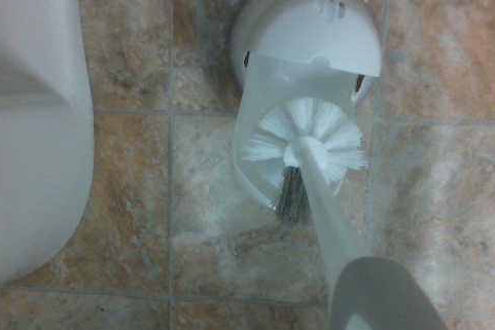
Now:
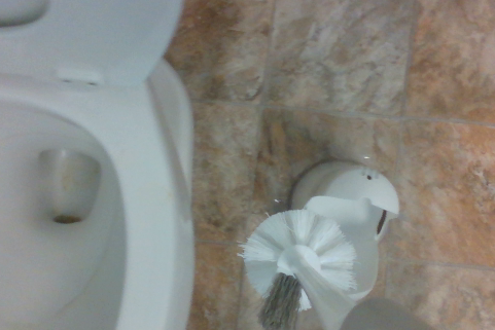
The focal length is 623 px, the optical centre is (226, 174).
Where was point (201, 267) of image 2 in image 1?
[112, 147]
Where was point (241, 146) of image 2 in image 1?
out of view
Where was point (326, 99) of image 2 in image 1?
out of view
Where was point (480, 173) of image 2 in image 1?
out of view
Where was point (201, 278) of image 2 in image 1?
[114, 161]
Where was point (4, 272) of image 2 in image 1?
out of view
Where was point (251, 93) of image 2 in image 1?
out of view
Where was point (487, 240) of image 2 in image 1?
out of view
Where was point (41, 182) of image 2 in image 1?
out of view
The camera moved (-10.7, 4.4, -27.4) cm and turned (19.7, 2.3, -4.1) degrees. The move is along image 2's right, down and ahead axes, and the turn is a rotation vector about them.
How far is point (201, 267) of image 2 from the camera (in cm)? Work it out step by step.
Match in image 1: (112, 147)
Lens distortion: small
Corrected for the turn = (112, 147) rotated by (-19.7, -2.3, 4.1) degrees = (74, 358)
Shift in x = 74 - 201 = -127 px
Pixels from centre = 74 - 226 = -152 px
Depth = (focal length * move right - pixels from centre * move ahead) / shift = (623 * (-10.7) - (-152) * (-27.4)) / (-127) = (-6666.1 - 4164.8) / (-127) = -10830.9 / (-127) = 85.3 cm
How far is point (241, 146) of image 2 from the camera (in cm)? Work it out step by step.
Match in image 1: out of view, so can't triangulate
Depth by eye: about 87.6 cm
